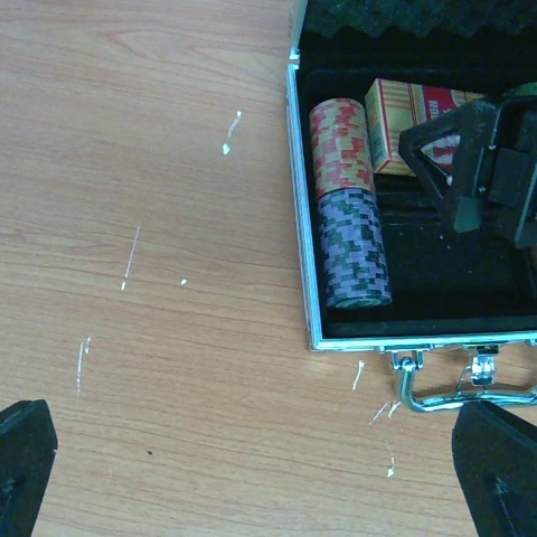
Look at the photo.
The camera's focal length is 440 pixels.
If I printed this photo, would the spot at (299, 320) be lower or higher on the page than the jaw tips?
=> Higher
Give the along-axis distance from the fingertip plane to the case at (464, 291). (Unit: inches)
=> 7.5 inches
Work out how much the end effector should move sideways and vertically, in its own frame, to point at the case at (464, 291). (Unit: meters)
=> Right 0.143 meters / down 0.065 meters
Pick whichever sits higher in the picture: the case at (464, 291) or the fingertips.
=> The case at (464, 291)
